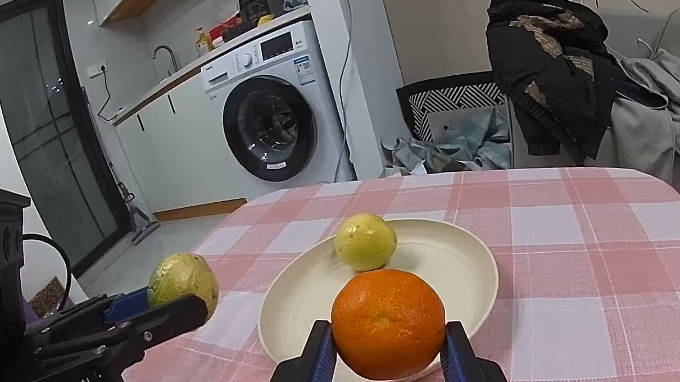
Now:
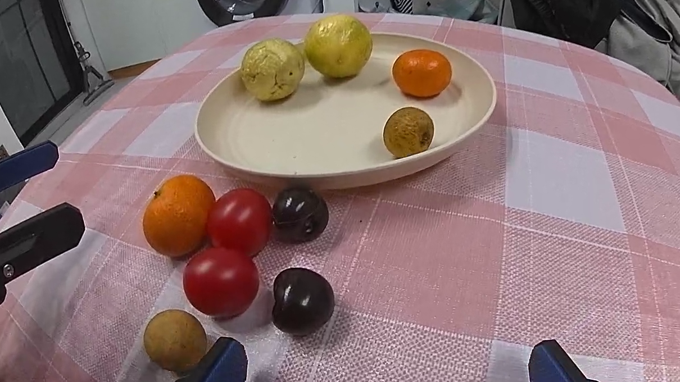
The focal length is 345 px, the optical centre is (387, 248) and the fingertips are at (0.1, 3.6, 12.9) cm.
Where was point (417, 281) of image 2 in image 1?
out of view
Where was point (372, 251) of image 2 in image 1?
out of view
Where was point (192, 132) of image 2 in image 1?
[255, 326]
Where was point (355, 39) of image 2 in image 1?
[376, 237]
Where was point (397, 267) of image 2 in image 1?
out of view
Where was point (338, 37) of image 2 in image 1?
[362, 239]
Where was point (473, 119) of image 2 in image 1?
[482, 307]
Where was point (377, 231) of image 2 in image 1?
out of view
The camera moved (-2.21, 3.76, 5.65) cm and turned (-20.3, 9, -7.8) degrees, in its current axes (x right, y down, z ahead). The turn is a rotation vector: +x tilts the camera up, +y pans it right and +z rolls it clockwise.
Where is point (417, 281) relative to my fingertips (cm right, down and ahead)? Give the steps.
Match in image 1: out of view, so can't triangulate
Depth by eye ≈ 14.1 cm
Right of the camera = (x - centre x) * depth / focal length = (417 - 387) * 14.1 / 345 = 1.2 cm
Down from the camera = (y - centre y) * depth / focal length = (281 - 248) * 14.1 / 345 = 1.3 cm
From the fingertips = (right, down, depth) - fingertips = (1.2, 1.3, 14.1) - (0.1, 3.6, 12.9) = (1.1, -2.3, 1.2) cm
Between the fingers? no
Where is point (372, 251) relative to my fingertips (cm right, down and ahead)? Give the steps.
Match in image 1: out of view, so can't triangulate
Depth by eye ≈ 15.1 cm
Right of the camera = (x - centre x) * depth / focal length = (372 - 387) * 15.1 / 345 = -0.7 cm
Down from the camera = (y - centre y) * depth / focal length = (251 - 248) * 15.1 / 345 = 0.1 cm
From the fingertips = (right, down, depth) - fingertips = (-0.7, 0.1, 15.1) - (0.1, 3.6, 12.9) = (-0.8, -3.5, 2.2) cm
Between the fingers? no
